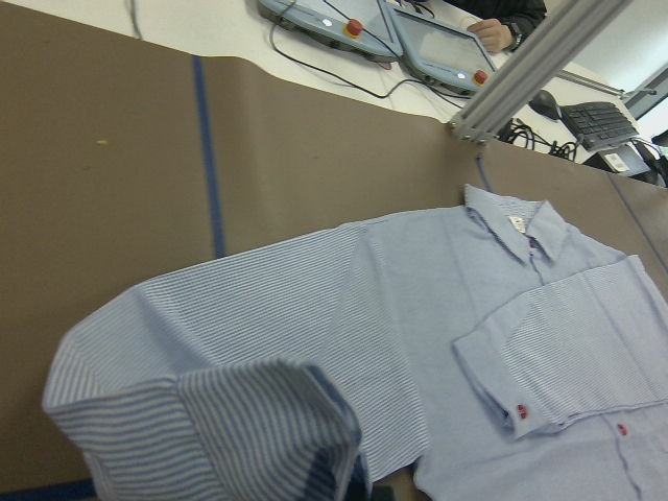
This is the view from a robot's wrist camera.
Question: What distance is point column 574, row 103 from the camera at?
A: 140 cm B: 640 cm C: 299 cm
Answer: A

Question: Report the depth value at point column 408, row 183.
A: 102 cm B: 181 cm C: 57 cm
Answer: C

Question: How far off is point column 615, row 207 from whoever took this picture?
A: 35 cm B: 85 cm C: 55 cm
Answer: B

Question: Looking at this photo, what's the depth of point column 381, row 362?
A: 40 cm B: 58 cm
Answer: A

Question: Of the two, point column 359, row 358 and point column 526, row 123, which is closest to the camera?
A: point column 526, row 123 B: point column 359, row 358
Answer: B

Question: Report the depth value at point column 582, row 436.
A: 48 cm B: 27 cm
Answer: A

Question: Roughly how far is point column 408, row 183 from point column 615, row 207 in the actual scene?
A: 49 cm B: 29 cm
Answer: A

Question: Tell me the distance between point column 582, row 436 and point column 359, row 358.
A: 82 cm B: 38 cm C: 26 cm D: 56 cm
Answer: C

